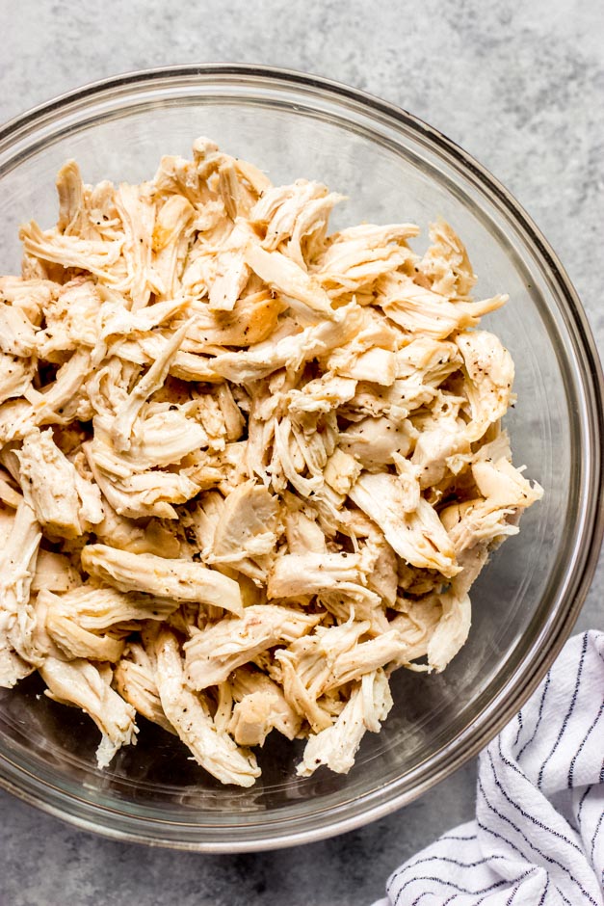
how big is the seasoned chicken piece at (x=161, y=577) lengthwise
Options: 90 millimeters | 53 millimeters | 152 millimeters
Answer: 53 millimeters
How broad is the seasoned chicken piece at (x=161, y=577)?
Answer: 12 millimeters
